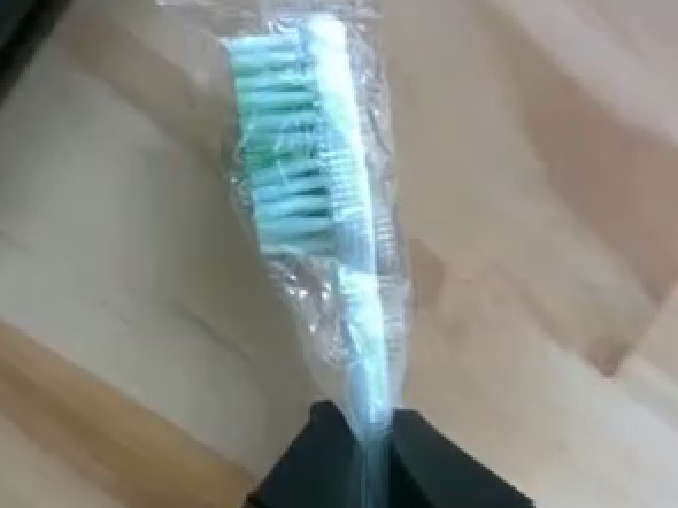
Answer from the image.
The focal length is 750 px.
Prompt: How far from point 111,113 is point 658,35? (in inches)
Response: about 3.4 inches

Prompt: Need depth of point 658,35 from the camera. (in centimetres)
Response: about 12.3 centimetres

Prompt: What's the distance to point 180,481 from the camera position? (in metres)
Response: about 0.109 metres

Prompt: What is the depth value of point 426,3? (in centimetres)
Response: about 11.5 centimetres

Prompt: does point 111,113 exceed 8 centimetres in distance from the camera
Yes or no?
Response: yes

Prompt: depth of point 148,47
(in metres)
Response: about 0.107 metres

